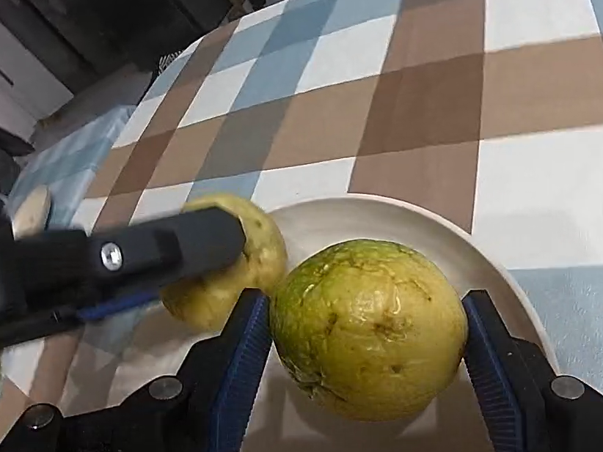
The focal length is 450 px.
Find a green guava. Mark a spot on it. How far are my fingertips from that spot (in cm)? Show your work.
Where the fingertips would meet: pixel (367, 317), depth ≈ 12.9 cm
Green guava: pixel (365, 322), depth ≈ 9.6 cm
Forward = object depth − fingertip depth = 9.6 − 12.9 = -3.3 cm
Right of the fingertips ≈ -0.1 cm
Down from the fingertips ≈ -0.8 cm
Distance = √(forward² + right² + down²) = √((-3.3)² + (-0.1)² + (-0.8)²) = 3.4 cm
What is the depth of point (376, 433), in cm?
14.2
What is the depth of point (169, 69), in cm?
47.2
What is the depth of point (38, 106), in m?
2.547
